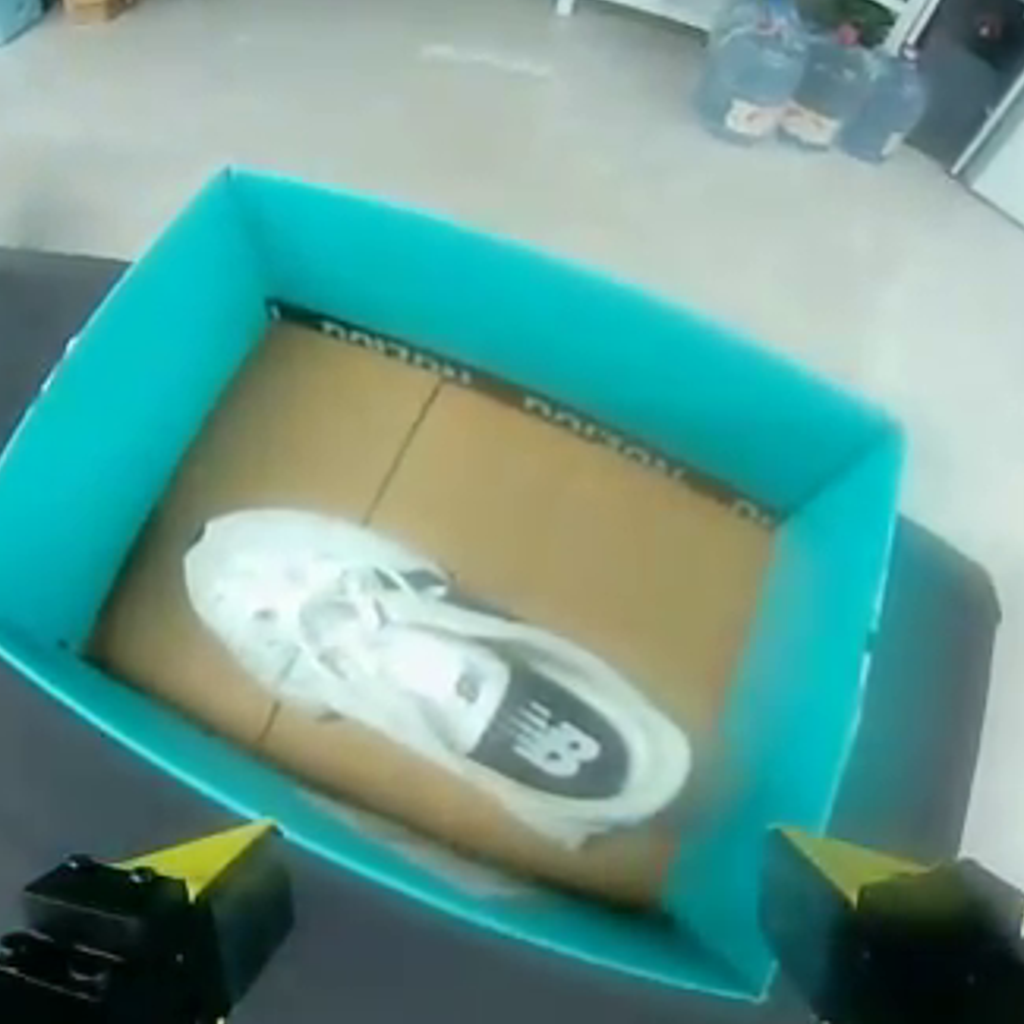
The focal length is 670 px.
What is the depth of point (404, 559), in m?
0.361
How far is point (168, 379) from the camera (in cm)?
34.5
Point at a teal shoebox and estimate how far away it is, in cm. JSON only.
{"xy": [656, 373], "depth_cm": 34.8}
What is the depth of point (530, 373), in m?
0.397
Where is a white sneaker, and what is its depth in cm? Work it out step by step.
Pixel: (335, 615)
Endpoints: (397, 741), (468, 604)
Size in pixels = sqrt((468 - 397)^2 + (741 - 604)^2) = 154 px
Physical size: about 7.3 cm
Depth = focal length * physical size / size in pixels = 670 * 7.3 / 154 = 31.8 cm
